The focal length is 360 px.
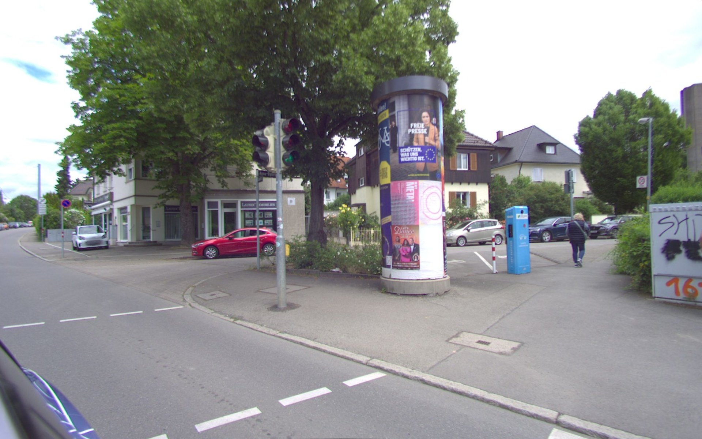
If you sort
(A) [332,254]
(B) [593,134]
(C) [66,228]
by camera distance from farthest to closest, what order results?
(C) [66,228] > (B) [593,134] > (A) [332,254]

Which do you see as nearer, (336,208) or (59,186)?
(336,208)

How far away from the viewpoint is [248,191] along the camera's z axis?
2291 centimetres

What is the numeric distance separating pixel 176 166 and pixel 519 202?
24.2 metres

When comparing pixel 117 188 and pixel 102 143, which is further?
pixel 117 188

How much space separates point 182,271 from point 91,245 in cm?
1292

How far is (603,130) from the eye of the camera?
96.6ft

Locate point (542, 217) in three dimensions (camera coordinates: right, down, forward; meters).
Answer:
(14.55, -0.06, 27.00)

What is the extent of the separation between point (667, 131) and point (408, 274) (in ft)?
105

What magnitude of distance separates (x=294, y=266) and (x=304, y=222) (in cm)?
1298

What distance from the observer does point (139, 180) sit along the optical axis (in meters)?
24.4

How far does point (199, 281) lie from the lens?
1090 cm

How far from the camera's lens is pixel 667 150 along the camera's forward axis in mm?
27857

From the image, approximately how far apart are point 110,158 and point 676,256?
2014cm

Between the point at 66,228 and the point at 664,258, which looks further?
the point at 66,228

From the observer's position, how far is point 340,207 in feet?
150

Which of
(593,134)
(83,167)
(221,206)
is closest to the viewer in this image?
(83,167)

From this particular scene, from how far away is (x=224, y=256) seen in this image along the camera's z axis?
56.8 feet

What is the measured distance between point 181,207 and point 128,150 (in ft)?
30.5

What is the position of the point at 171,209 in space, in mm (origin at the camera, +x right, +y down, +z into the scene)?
(-12300, -593, 25816)

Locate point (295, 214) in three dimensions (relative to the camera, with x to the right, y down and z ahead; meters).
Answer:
(-3.26, -0.21, 23.77)

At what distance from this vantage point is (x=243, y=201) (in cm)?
2291

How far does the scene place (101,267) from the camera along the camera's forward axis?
16.6 metres
